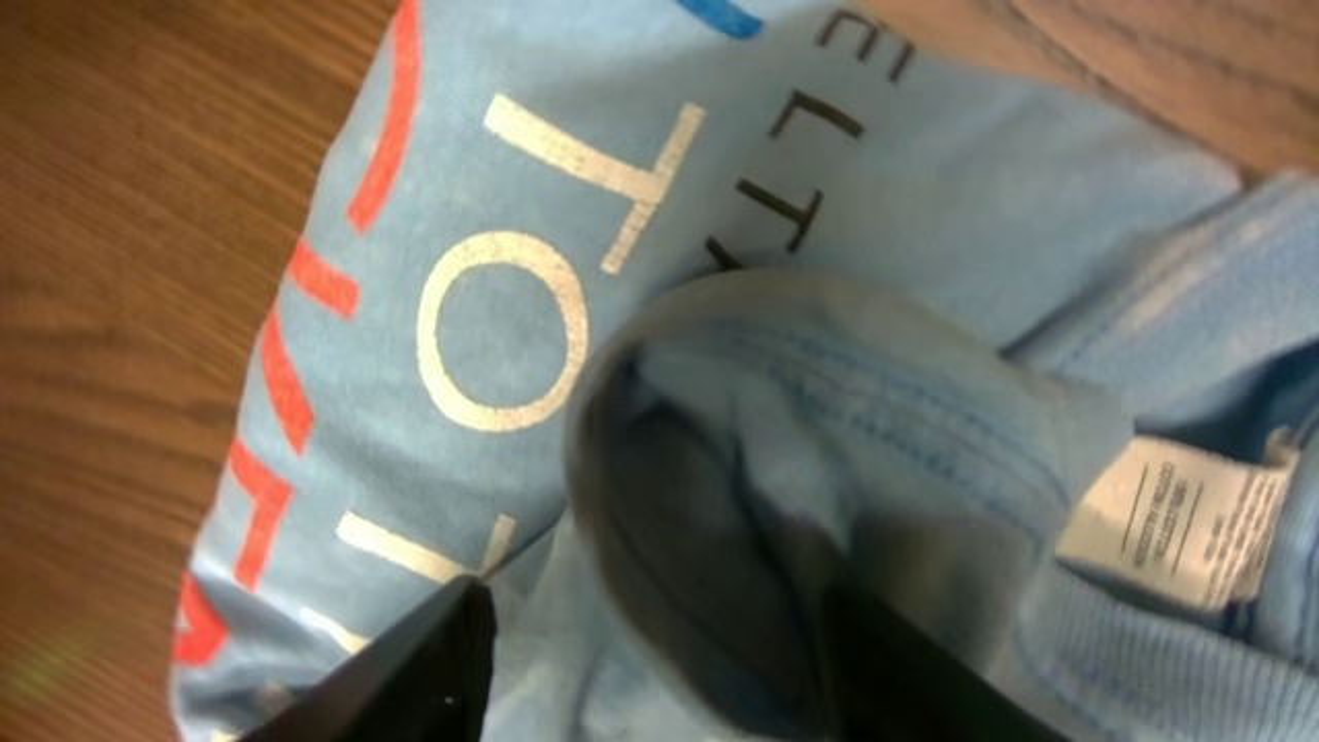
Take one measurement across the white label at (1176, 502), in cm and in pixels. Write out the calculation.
Physical size ≈ 2.5 cm
Edges: (1151, 590), (1192, 447)
Size in the image = √((1192 - 1151)² + (590 - 447)²) = 149 px
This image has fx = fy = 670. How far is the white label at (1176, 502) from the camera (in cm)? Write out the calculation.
Depth = focal length · physical size / size in the image = 670 · 2.5 / 149 = 11.2 cm
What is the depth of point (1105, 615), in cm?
10.9
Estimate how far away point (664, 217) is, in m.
0.114
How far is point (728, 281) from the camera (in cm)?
10.6
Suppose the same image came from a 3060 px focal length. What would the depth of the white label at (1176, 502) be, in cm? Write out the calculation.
Depth = focal length · physical size / size in the image = 3060 · 2.5 / 149 = 51.3 cm
